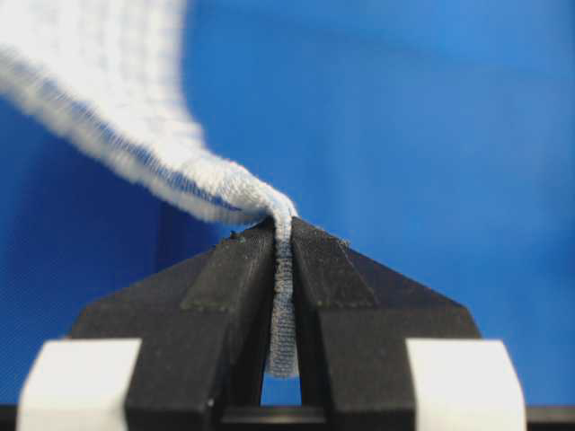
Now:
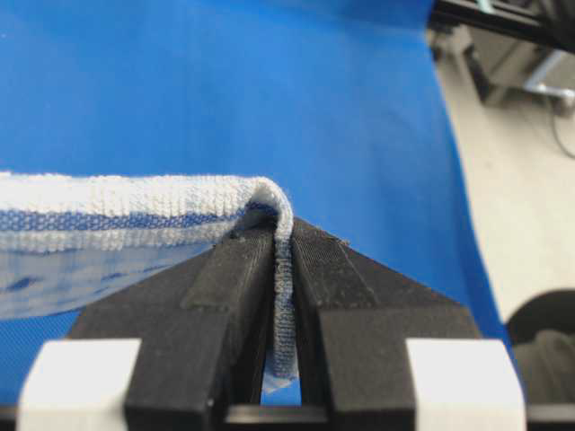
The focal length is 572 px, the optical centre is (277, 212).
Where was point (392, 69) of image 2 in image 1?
out of view
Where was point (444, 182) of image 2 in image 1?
out of view
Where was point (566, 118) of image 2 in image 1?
out of view
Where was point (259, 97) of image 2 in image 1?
out of view
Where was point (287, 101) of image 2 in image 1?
out of view
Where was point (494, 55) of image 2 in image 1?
out of view
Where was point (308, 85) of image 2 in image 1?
out of view
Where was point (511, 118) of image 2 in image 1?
out of view
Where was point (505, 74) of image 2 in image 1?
out of view
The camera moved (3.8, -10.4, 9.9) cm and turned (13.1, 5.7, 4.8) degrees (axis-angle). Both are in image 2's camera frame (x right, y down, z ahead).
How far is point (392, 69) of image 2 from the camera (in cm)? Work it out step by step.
Match in image 1: out of view, so can't triangulate
Depth by eye ≈ 42.3 cm
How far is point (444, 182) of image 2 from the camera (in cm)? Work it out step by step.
Match in image 1: out of view, so can't triangulate
Depth by eye ≈ 37.8 cm
